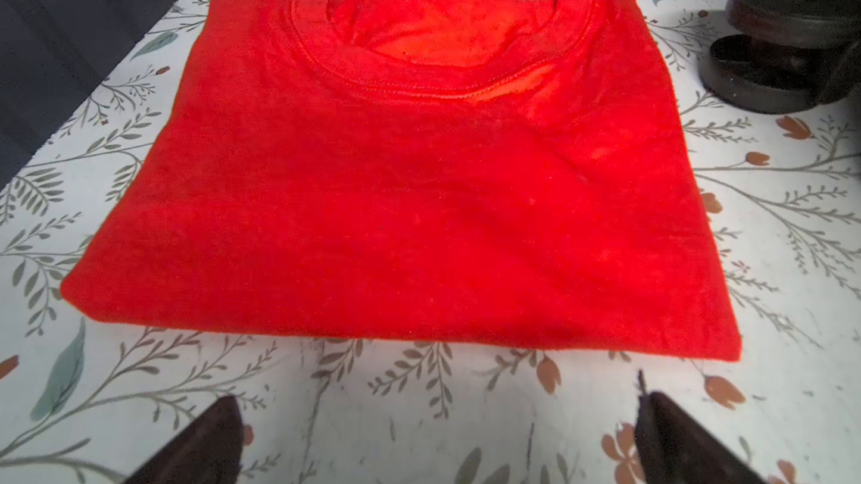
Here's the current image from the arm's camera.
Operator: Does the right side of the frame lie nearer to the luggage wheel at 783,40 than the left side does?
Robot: yes
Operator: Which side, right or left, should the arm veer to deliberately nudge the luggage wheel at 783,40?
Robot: right
